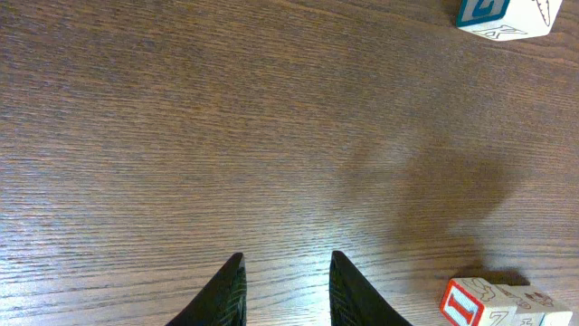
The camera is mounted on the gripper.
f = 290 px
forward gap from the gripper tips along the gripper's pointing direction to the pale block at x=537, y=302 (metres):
0.08
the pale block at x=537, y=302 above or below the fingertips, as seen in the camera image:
below
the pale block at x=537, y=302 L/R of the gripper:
right
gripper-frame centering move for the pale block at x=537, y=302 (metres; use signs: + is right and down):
[0.19, 0.12]
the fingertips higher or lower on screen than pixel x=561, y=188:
lower
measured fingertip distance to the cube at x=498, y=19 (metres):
0.15
